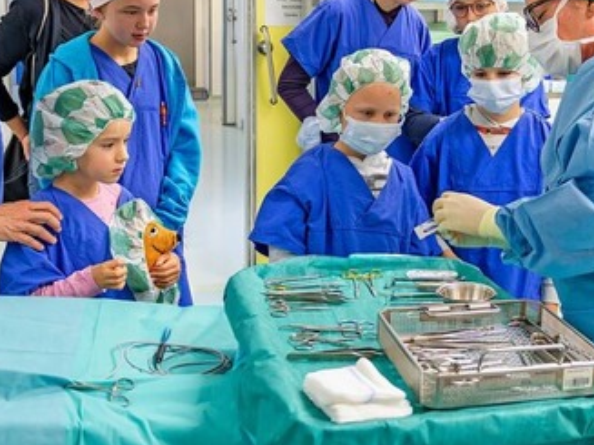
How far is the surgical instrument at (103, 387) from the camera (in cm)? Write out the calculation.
Opposite edges: (66, 382), (130, 401)
Actual size parallel to the image plane ≈ 10.6 cm
Size in the image = sqrt((130 - 66)^2 + (401 - 382)^2) = 67 px
Focal length ≈ 870 px
Depth = focal length * actual size / size in the image = 870 * 10.6 / 67 = 137.6 cm
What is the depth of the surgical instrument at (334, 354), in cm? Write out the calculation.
Opposite edges: (286, 356), (383, 352)
Actual size parallel to the image plane ≈ 14.3 cm
Size in the image = sqrt((383 - 286)^2 + (356 - 352)^2) = 97 px
Depth = focal length * actual size / size in the image = 870 * 14.3 / 97 = 128.3 cm
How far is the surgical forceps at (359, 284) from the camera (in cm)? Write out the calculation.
Opposite edges: (344, 276), (380, 276)
Actual size parallel to the image plane ≈ 7.0 cm
Size in the image = 380 - 344 = 36 px
Depth = focal length * actual size / size in the image = 870 * 7.0 / 36 = 169.2 cm
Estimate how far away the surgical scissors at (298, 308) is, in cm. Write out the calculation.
Opposite edges: (268, 310), (330, 305)
Actual size parallel to the image plane ≈ 10.9 cm
Size in the image = sqrt((330 - 268)^2 + (310 - 305)^2) = 62 px
Depth = focal length * actual size / size in the image = 870 * 10.9 / 62 = 153.0 cm
